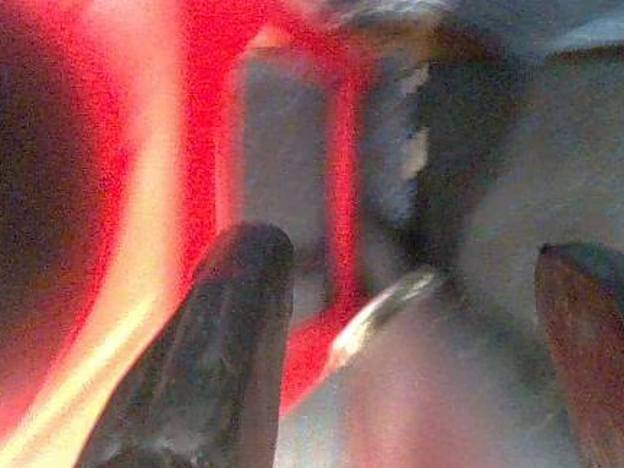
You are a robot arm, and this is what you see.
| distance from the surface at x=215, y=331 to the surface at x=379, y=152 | 632mm |
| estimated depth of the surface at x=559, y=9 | 469mm |
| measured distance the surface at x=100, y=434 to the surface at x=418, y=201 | 634mm |
